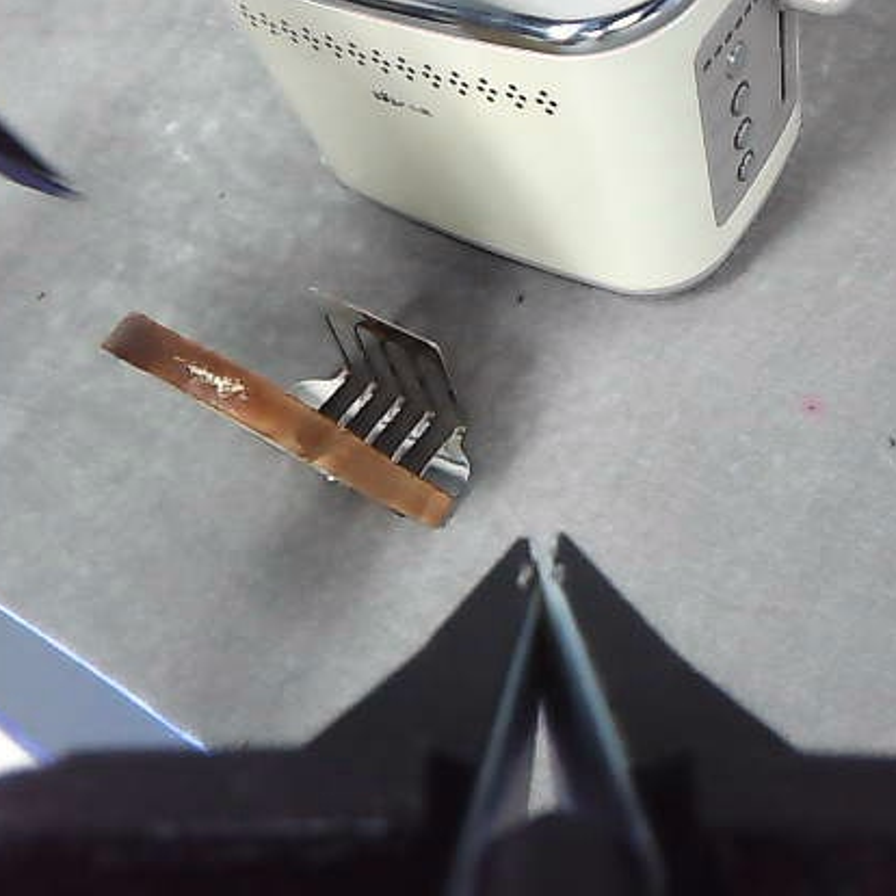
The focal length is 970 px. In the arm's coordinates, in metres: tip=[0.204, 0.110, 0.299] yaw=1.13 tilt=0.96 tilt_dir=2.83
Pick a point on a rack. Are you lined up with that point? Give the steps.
Rack: pixel (386, 388)
Spot straight below the gripper: (683, 874)
Offset right in the image ≈ -0.130 m
Offset up in the image ≈ 0.214 m
Image right, in the arm's axes = (cos(yaw), sin(yaw)) = (cos(1.13), sin(1.13)) = (0.427, 0.904)
Image up, in the arm's axes = (-sin(yaw), cos(yaw)) = (-0.904, 0.427)
Move = offset right · image right + offset up · image up = -0.130 · (0.427, 0.904) + 0.214 · (-0.904, 0.427) = (-0.249, -0.026) m
Target = tip + move = (0.204, 0.110) + (-0.249, -0.026) = (-0.045, 0.084) m
Distance to move = √((-0.249)² + (-0.026)²) = 0.250 m
Lined up (within 0.02 m)? 0.250 ≥ 0.02, so no
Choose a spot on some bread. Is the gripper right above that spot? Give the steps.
Bread: pixel (269, 410)
Spot straight below the gripper: (683, 874)
Offset right in the image ≈ -0.127 m
Offset up in the image ≈ 0.133 m
Image right, in the arm's axes = (cos(yaw), sin(yaw)) = (cos(1.13), sin(1.13)) = (0.427, 0.904)
Image up, in the arm's axes = (-sin(yaw), cos(yaw)) = (-0.904, 0.427)
Move = offset right · image right + offset up · image up = -0.127 · (0.427, 0.904) + 0.133 · (-0.904, 0.427) = (-0.174, -0.058) m
Target = tip + move = (0.204, 0.110) + (-0.174, -0.058) = (0.030, 0.052) m
Distance to move = √((-0.174)² + (-0.058)²) = 0.183 m
Lined up (within 0.02 m)? 0.183 ≥ 0.02, so no
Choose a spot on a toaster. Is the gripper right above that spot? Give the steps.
Toaster: pixel (526, 53)
Spot straight below the gripper: (683, 874)
Offset right in the image ≈ -0.027 m
Offset up in the image ≈ 0.242 m
Image right, in the arm's axes = (cos(yaw), sin(yaw)) = (cos(1.13), sin(1.13)) = (0.427, 0.904)
Image up, in the arm's axes = (-sin(yaw), cos(yaw)) = (-0.904, 0.427)
Move = offset right · image right + offset up · image up = -0.027 · (0.427, 0.904) + 0.242 · (-0.904, 0.427) = (-0.230, 0.079) m
Target = tip + move = (0.204, 0.110) + (-0.230, 0.079) = (-0.026, 0.189) m
Distance to move = √((-0.230)² + 0.079²) = 0.243 m
Lined up (within 0.02 m)? 0.243 ≥ 0.02, so no
